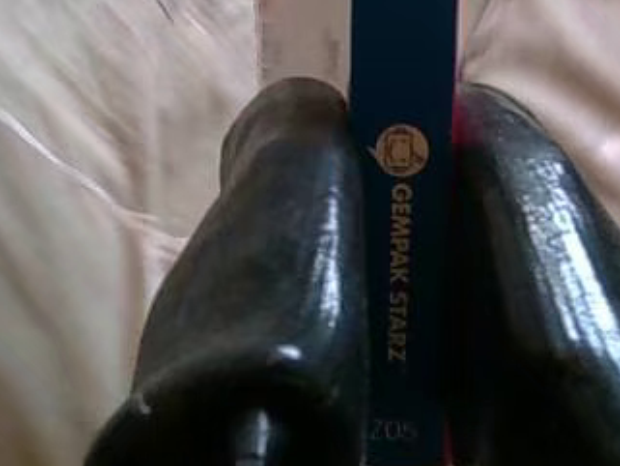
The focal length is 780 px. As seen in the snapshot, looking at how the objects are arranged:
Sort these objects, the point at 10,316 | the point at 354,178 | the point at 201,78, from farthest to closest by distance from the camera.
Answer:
the point at 201,78 > the point at 10,316 > the point at 354,178

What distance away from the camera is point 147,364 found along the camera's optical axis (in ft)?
0.227

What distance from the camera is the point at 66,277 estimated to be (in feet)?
0.746

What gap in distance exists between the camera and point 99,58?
0.248 m

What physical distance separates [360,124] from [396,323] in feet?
0.065

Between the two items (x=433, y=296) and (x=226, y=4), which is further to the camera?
(x=226, y=4)

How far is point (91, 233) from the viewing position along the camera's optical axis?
0.772ft

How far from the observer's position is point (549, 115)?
0.335 meters

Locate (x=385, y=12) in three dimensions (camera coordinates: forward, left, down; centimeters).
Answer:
(7.2, -0.7, -2.1)

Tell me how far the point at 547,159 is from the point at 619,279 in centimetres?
1.5

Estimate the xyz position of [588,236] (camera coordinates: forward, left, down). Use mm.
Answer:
(63, -23, 0)

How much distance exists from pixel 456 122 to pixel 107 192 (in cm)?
18.1

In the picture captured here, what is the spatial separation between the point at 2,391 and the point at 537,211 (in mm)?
182

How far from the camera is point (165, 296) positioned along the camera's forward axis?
0.217 ft

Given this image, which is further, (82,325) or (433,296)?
(82,325)

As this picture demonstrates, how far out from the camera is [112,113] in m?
0.247

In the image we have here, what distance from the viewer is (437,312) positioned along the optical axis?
0.252 feet

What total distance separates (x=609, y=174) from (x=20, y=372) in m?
0.228

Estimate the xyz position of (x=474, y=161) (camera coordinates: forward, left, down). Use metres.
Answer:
(0.072, -0.015, -0.007)

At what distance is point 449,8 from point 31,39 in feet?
0.633

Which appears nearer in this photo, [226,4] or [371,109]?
[371,109]

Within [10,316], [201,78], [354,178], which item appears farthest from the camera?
[201,78]

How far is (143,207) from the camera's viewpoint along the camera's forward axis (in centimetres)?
24.9
